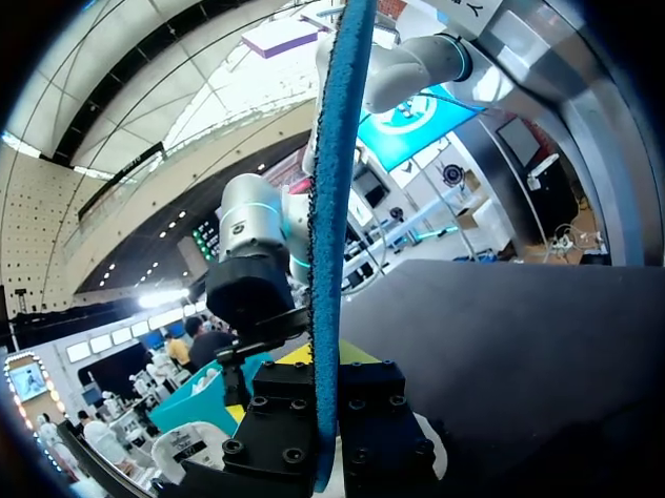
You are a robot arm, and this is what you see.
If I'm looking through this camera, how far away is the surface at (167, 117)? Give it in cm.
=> 357.7 cm.
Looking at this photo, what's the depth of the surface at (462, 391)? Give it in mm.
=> 184 mm.
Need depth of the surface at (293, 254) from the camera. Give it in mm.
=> 377 mm.
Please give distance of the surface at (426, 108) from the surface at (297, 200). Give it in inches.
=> 52.4 in.
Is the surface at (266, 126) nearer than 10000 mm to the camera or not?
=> Yes.
